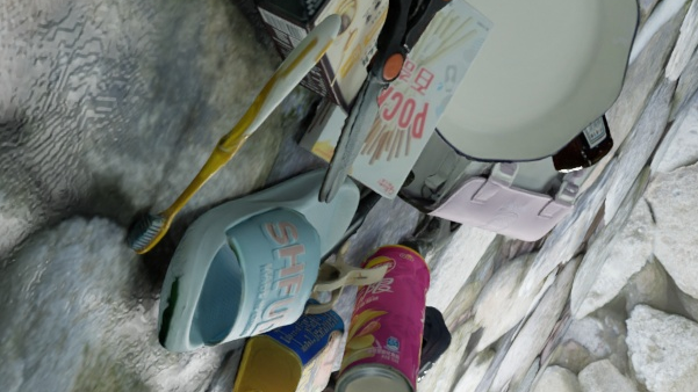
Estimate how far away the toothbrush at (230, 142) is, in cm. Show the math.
Edge pixels: (339, 15), (132, 249)
Physical span parallel to the image plane ≈ 18.4 cm
Span in the image = √((339 − 132)² + (249 − 15)²) = 312 px
Focal length ≈ 1070 px
Depth = focal length × physical span / span in the image = 1070 × 18.4 / 312 = 63.1 cm
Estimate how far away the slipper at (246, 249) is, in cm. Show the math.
Edge pixels: (159, 297), (352, 225)
Physical span parallel to the image plane ≈ 14.9 cm
Span in the image = √((352 − 159)² + (297 − 225)²) = 206 px
Depth = focal length × physical span / span in the image = 1070 × 14.9 / 206 = 77.4 cm
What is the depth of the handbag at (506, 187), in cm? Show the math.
Edge pixels: (399, 193), (590, 175)
Physical span parallel to the image plane ≈ 19.0 cm
Span in the image = √((590 − 399)² + (193 − 175)²) = 192 px
Depth = focal length × physical span / span in the image = 1070 × 19.0 / 192 = 105.9 cm
